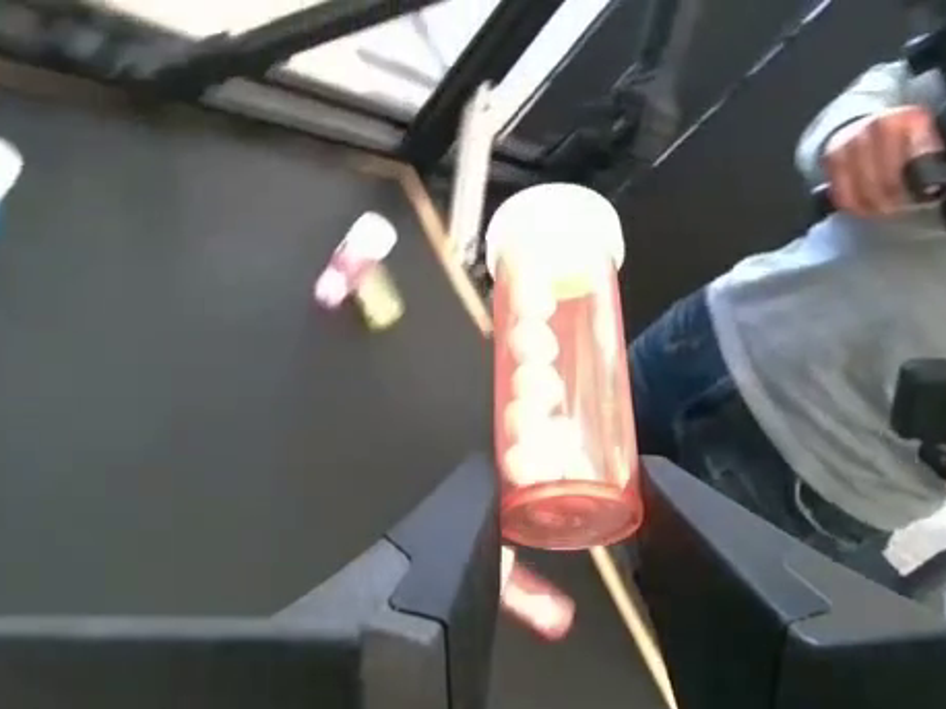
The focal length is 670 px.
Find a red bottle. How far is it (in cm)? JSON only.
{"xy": [558, 373], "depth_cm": 11.0}
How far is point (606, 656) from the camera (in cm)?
44.7
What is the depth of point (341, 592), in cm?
6.3
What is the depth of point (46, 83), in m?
0.40
